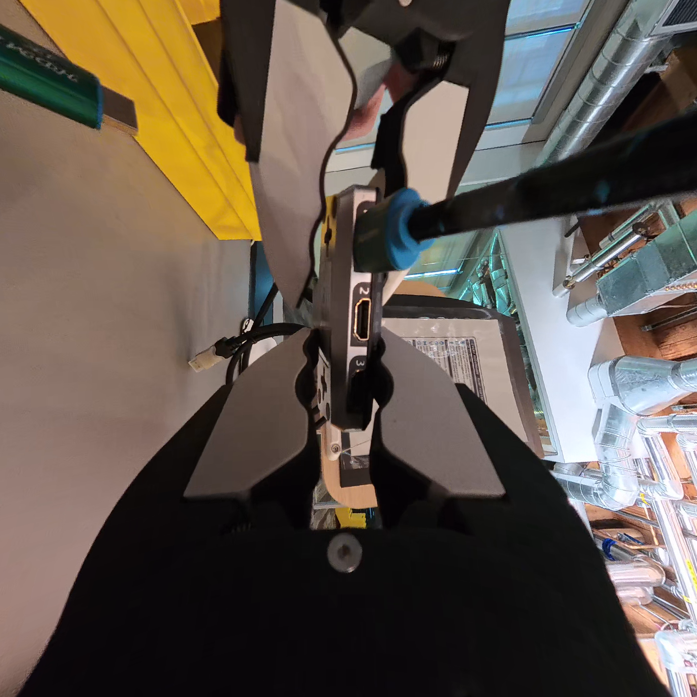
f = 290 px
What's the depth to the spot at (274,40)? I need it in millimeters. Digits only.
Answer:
83
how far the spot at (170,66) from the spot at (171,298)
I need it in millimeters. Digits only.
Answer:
185
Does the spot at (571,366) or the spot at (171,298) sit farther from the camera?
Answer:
spot at (571,366)
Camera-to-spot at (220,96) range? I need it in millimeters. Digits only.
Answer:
99
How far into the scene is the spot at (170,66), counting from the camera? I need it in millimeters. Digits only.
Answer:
214
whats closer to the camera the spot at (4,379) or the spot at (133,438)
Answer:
spot at (4,379)
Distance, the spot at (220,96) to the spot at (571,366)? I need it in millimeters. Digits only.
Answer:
3275
